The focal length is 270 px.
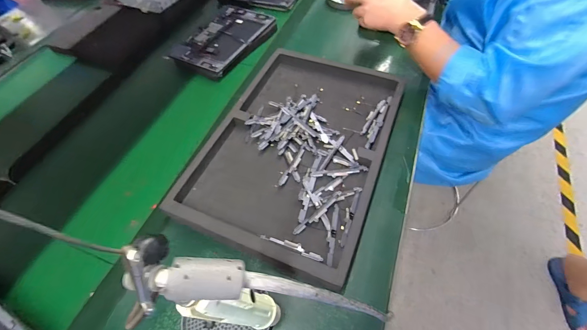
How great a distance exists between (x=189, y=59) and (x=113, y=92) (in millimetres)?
199

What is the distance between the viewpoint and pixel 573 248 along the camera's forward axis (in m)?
1.01

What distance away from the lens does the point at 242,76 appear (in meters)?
0.64

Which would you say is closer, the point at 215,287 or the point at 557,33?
the point at 215,287

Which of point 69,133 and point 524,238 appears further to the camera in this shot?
point 524,238

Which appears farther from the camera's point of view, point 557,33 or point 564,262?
point 564,262

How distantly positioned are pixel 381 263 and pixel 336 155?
18.8 centimetres

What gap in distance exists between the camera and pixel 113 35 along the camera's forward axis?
2.532 ft

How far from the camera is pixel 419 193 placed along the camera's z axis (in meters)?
1.14

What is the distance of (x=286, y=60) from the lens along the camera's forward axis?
0.61 meters

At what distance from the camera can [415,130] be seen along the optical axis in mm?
525

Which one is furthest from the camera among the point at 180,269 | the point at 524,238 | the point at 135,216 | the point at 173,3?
the point at 524,238

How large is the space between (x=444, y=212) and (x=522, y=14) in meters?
0.88

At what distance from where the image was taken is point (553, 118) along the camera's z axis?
0.57 meters

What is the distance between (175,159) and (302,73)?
0.32m

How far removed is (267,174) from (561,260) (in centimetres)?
117.5

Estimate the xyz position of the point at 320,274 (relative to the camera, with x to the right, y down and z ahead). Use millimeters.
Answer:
(36, 144, 357)

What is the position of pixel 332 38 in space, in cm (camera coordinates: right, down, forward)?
(10.0, -32.6, 70.3)

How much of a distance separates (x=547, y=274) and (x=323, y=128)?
1.06 metres

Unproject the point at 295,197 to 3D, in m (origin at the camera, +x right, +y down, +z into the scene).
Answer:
(0.003, 0.052, 0.442)

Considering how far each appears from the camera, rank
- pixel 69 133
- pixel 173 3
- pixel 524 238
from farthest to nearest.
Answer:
pixel 524 238 → pixel 173 3 → pixel 69 133

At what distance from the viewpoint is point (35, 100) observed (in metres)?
0.68

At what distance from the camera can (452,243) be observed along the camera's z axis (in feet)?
3.57
